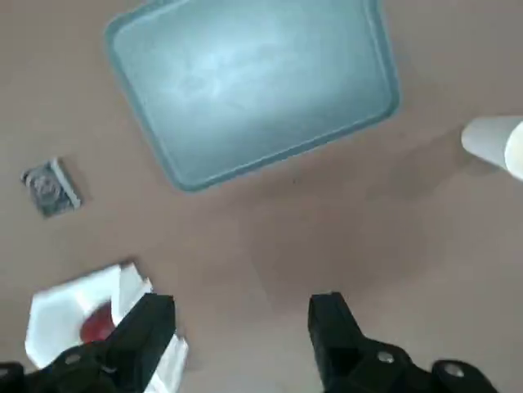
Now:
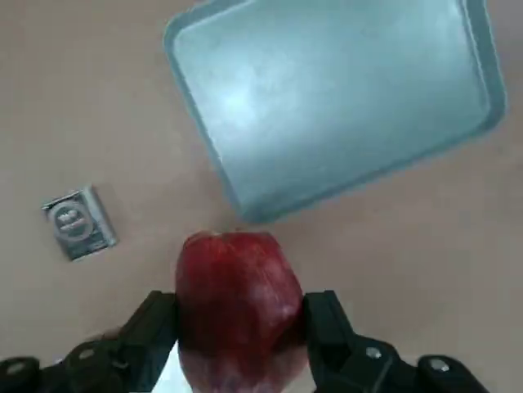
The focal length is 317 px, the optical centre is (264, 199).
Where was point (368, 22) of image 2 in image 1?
[280, 21]
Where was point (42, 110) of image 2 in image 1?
[13, 96]
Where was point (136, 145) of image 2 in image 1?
[91, 126]
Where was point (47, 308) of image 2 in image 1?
[33, 252]
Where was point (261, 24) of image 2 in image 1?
[187, 24]
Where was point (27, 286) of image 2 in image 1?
[16, 236]
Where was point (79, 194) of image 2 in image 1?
[48, 165]
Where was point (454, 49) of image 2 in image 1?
[357, 45]
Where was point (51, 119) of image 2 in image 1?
[21, 104]
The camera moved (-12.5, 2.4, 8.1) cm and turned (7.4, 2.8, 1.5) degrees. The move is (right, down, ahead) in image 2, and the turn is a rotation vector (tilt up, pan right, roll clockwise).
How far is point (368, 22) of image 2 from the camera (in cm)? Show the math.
Match in image 1: (280, 21)
Lens distortion: small
Without the rotation = (280, 21) rotated by (-7.4, -2.8, -1.5) degrees = (260, 71)
Shift in x = 260 - 368 = -108 px
Pixels from centre = 260 - 264 = -4 px
Depth = (focal length * move right - pixels from centre * move ahead) / shift = (317 * (-12.5) - (-4) * 8.1) / (-108) = (-3962.5 - (-32.4)) / (-108) = -3930.1 / (-108) = 36.4 cm
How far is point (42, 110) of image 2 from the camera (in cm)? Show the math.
Match in image 1: (13, 96)
Lens distortion: small
Without the rotation = (13, 96) rotated by (-7.4, -2.8, -1.5) degrees = (-7, 143)
Shift in x = -7 - 42 = -49 px
Pixels from centre = -7 - 264 = -271 px
Depth = (focal length * move right - pixels from centre * move ahead) / shift = (317 * (-12.5) - (-271) * 8.1) / (-49) = (-3962.5 - (-2195.1)) / (-49) = -1767.4 / (-49) = 36.1 cm
